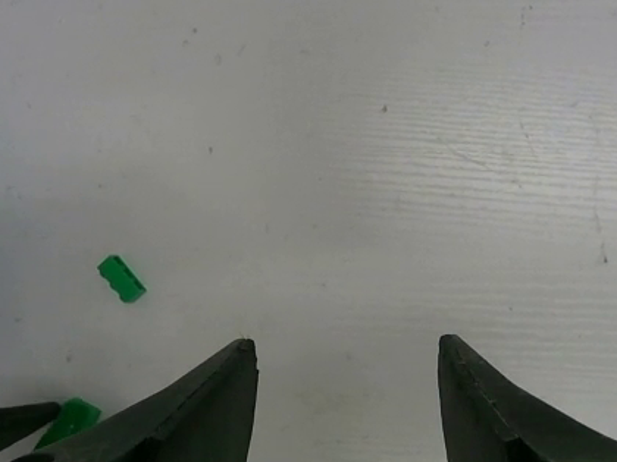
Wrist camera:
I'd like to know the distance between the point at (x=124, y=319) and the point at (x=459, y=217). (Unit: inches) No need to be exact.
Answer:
around 7 in
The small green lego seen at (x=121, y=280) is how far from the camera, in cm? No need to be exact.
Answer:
around 29 cm
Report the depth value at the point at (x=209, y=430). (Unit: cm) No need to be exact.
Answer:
around 10 cm
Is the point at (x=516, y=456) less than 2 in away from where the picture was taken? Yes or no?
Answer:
no
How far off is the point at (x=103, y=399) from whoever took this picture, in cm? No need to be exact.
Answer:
around 30 cm
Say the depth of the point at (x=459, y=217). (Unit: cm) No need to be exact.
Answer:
around 27 cm
